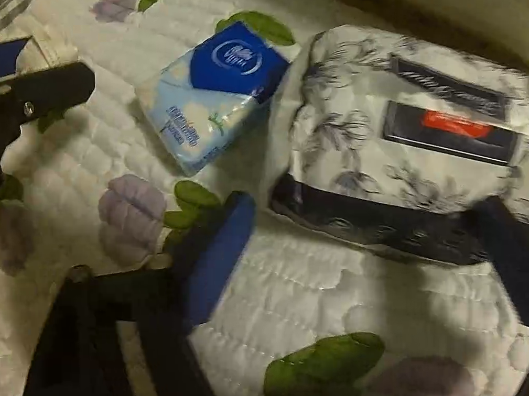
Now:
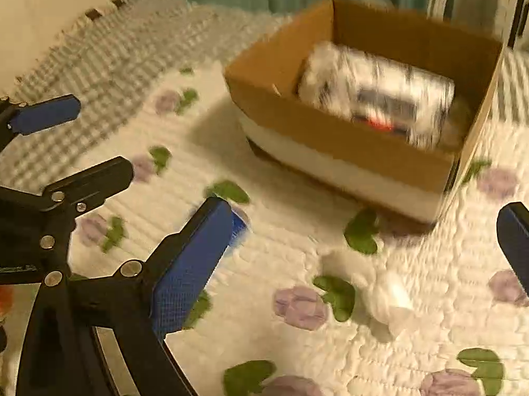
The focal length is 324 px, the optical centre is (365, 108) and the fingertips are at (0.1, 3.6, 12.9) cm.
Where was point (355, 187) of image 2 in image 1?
[483, 15]
